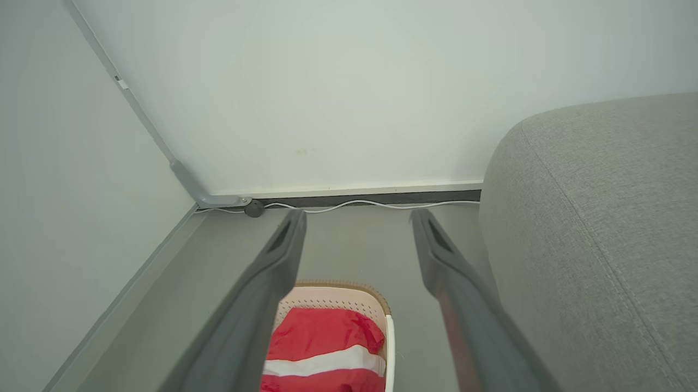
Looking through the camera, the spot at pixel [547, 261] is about 0.262 meters away.
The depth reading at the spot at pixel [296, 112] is 0.623 meters.
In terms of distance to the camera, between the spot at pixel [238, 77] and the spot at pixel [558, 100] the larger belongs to the spot at pixel [238, 77].
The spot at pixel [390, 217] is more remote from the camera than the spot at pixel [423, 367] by 0.274 meters.
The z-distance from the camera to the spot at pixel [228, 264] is 0.692 meters.
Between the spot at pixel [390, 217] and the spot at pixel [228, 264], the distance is 0.435 meters.
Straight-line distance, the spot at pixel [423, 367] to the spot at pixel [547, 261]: 0.280 meters.
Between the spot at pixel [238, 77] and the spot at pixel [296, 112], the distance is 0.145 meters.
